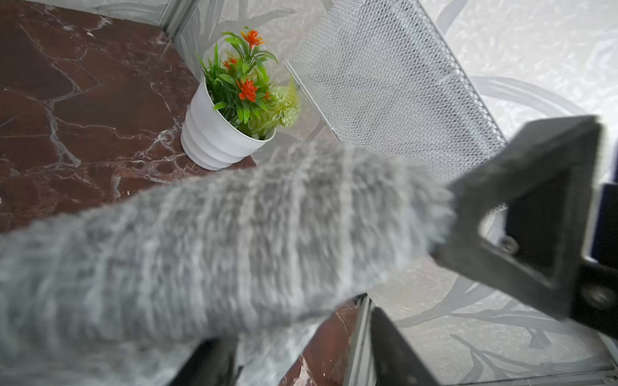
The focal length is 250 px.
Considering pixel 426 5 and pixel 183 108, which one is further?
pixel 183 108

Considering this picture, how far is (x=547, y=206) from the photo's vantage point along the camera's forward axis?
88 millimetres

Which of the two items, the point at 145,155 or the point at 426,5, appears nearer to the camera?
the point at 145,155

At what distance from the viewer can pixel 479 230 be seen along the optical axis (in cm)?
6.3

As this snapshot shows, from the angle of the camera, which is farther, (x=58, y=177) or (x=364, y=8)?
(x=364, y=8)

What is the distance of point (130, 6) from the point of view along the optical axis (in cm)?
44.5

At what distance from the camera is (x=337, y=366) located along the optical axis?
17.56 inches

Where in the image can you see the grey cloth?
(221, 249)

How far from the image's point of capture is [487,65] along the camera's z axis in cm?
38.2

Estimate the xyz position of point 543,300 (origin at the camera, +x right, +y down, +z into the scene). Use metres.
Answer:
(0.078, 0.034, 0.085)

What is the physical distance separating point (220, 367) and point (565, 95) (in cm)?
53.4

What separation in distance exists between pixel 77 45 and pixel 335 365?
62.1 centimetres

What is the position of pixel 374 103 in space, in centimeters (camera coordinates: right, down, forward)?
(11.9, -15.5, 44.5)

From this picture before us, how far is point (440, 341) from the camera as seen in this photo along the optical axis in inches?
23.38

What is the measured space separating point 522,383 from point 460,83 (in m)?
0.611

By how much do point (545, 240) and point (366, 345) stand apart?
522 millimetres

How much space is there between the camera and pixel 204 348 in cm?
7.5

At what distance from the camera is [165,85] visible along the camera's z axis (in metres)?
0.429
